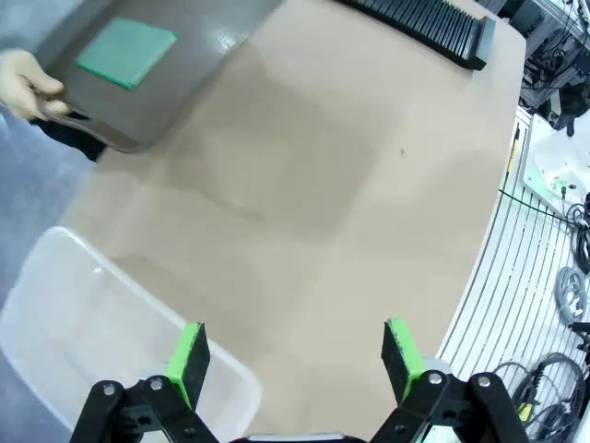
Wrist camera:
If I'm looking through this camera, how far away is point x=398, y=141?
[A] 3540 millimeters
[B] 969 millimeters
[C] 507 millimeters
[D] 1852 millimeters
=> C
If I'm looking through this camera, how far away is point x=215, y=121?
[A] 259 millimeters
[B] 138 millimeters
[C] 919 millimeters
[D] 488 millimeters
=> D
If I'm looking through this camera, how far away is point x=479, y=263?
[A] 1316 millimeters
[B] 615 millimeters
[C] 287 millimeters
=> B
